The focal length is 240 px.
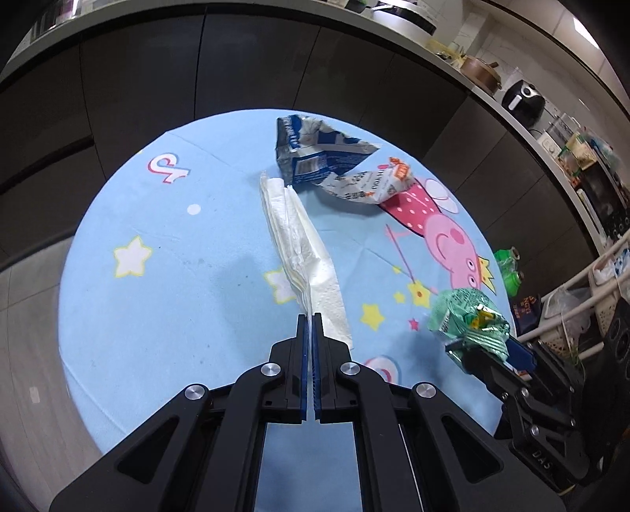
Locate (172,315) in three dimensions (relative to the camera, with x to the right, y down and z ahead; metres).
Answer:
(-0.100, 0.037, 0.155)

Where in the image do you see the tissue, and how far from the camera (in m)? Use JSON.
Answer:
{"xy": [299, 244], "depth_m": 0.144}

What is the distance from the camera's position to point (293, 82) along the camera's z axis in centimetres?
62.0

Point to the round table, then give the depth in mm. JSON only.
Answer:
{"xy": [165, 276], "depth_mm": 167}

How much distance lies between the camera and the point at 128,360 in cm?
12.6

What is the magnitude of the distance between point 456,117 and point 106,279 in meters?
1.64

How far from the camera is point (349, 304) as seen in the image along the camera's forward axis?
20.3 centimetres

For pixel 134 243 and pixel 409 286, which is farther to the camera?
pixel 409 286

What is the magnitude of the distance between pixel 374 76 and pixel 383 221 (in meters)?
0.81

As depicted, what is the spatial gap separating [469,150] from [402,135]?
43.6 centimetres

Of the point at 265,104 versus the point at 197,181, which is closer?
the point at 197,181

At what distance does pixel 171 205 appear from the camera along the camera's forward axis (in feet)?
0.65

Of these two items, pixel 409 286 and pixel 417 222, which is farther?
pixel 417 222

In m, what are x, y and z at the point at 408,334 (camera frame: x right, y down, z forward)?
(0.092, 0.064, 0.204)

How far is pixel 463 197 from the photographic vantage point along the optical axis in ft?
3.97

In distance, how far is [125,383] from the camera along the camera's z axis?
11.7cm

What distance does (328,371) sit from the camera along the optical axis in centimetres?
8.2

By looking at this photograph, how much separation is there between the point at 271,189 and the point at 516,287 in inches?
43.31

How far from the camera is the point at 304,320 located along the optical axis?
0.12 meters
